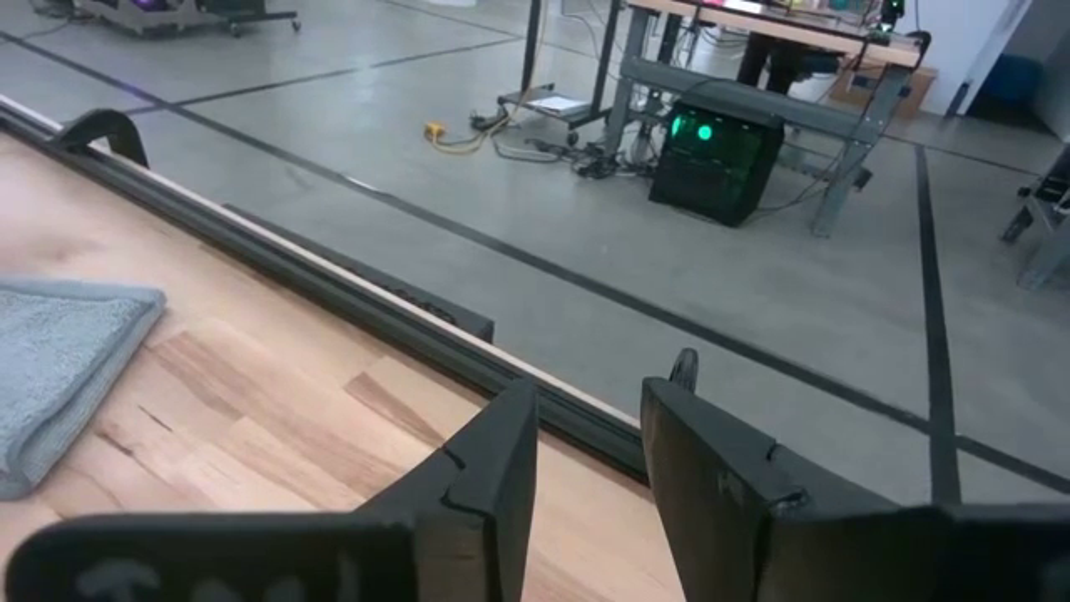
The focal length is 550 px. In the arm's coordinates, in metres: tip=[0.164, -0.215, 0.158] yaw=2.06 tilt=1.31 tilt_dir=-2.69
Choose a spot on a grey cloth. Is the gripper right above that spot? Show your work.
Grey cloth: at (76, 325)
Going straight down, the gripper lands: below the picture
Offset right in the picture ≈ -0.263 m
Offset up in the picture ≈ 0.175 m
Picture right, in the arm's axes = (cos(yaw), sin(yaw)) = (cos(2.06), sin(2.06)) = (-0.470, 0.883)
Picture up, in the arm's axes = (-sin(yaw), cos(yaw)) = (-0.883, -0.470)
Move = offset right × picture right + offset up × picture up = -0.263 × (-0.470, 0.883) + 0.175 × (-0.883, -0.470) = (-0.031, -0.314) m
Goal = tip + move = (0.164, -0.215) + (-0.031, -0.314) = (0.133, -0.529) m
Length of the move = √((-0.031)² + (-0.314)²) = 0.316 m
Lined up (within 0.02 m)? 0.316 ≥ 0.02, so no
